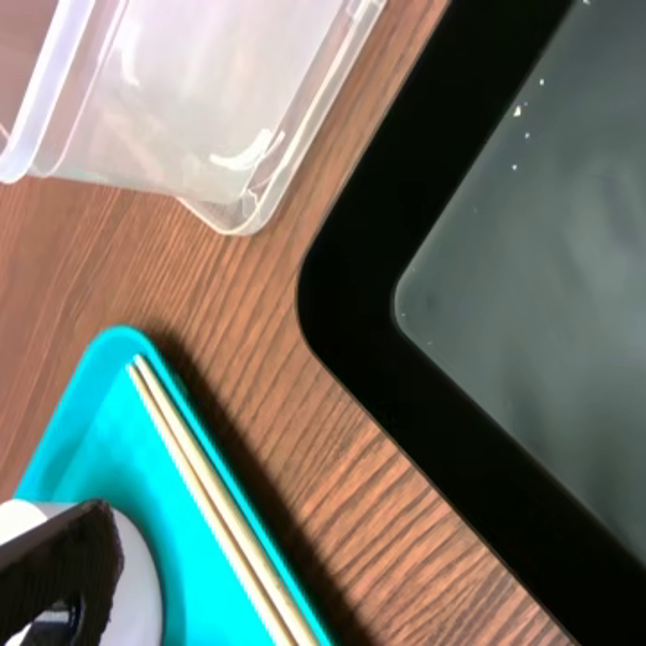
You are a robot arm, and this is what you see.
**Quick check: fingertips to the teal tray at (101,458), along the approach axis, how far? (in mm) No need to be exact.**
196

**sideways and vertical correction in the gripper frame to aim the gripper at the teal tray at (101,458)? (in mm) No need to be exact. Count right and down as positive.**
(-168, 138)

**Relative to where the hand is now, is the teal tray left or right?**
left

